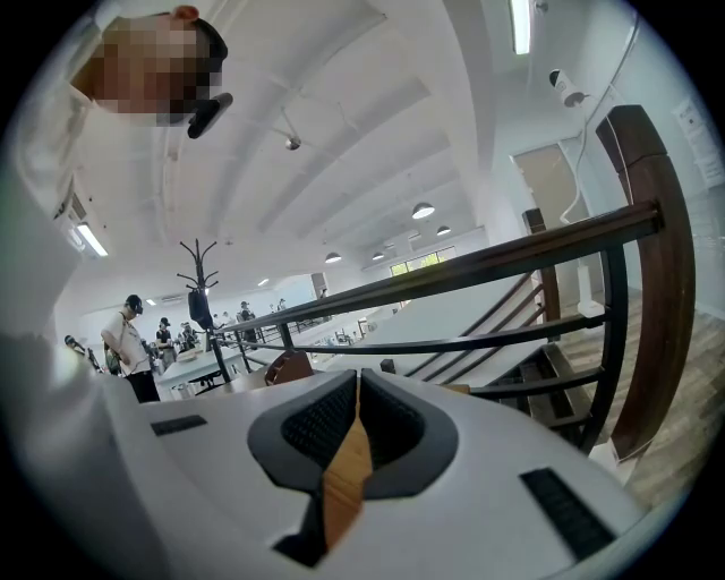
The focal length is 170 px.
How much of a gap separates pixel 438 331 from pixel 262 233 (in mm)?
5701

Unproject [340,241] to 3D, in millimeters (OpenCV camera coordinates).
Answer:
(-809, -1690, 6137)

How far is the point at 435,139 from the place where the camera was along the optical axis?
282.9cm

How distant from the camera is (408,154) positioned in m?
3.232

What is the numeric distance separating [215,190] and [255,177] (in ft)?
2.907

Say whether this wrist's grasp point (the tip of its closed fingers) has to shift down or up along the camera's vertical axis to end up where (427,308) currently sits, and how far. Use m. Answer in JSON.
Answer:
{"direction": "down", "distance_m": 0.208}

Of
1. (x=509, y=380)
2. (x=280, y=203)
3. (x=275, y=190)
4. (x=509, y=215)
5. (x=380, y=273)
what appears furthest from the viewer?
(x=380, y=273)

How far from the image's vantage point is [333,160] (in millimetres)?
3045

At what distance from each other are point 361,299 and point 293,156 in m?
3.519

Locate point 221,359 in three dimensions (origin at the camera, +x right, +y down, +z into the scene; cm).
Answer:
(-106.0, 54.2, 101.6)

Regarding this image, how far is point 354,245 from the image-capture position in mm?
6260

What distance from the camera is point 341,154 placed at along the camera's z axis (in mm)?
2934

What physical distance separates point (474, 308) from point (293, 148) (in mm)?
2844

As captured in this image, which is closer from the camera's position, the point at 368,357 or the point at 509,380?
the point at 509,380

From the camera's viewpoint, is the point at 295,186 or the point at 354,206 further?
the point at 354,206

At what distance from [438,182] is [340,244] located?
3.864 meters

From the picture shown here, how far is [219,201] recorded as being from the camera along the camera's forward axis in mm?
2880

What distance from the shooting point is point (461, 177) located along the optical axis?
3956mm

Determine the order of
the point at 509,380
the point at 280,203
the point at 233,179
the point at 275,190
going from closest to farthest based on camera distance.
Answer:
the point at 509,380, the point at 233,179, the point at 275,190, the point at 280,203

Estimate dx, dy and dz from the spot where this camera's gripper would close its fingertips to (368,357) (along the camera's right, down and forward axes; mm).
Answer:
(103, 1011, 2393)

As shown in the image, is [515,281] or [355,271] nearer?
[515,281]

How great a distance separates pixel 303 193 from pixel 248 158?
5.385 ft

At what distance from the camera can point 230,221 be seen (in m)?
3.791

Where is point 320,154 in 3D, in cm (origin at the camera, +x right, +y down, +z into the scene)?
(-83.1, -261.5, 281.2)

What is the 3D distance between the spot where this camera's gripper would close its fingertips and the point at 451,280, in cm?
39.0

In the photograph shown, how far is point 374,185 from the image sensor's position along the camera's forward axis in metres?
4.170

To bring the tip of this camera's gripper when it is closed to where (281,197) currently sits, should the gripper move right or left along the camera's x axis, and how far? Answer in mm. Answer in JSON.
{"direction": "left", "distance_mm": 2009}
